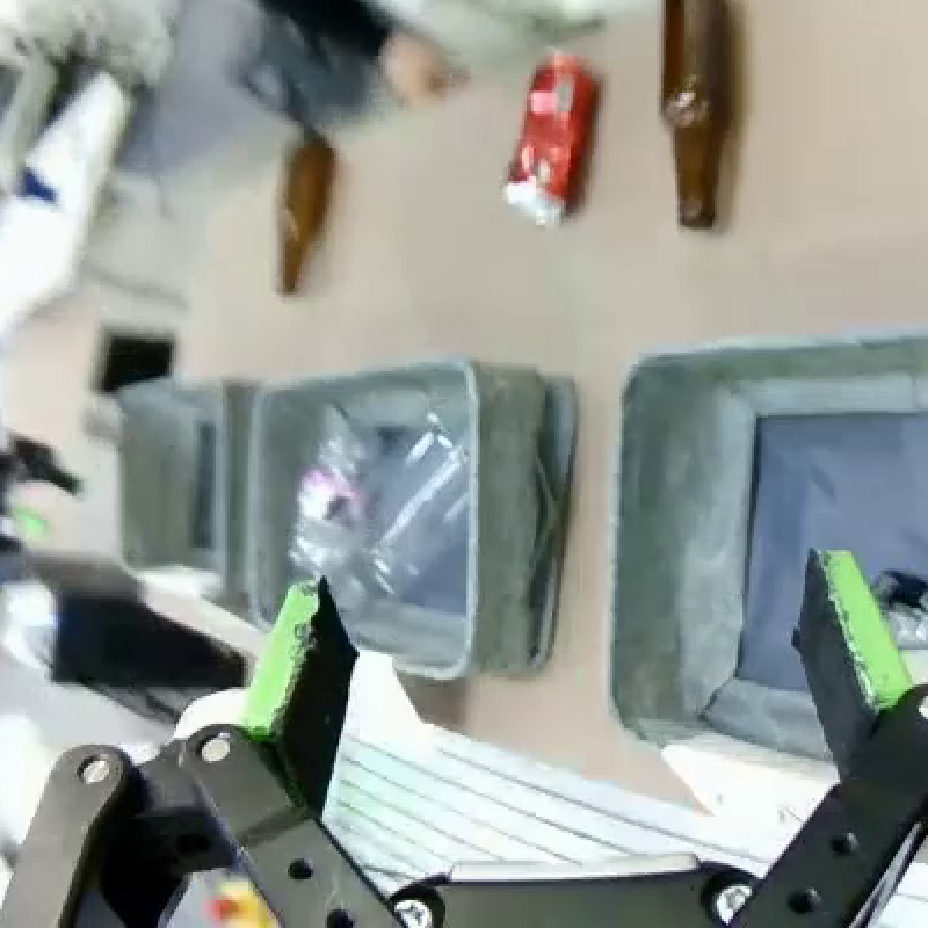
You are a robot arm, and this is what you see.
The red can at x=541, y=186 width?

About 2.1 in

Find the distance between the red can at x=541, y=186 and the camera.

About 25.1 in

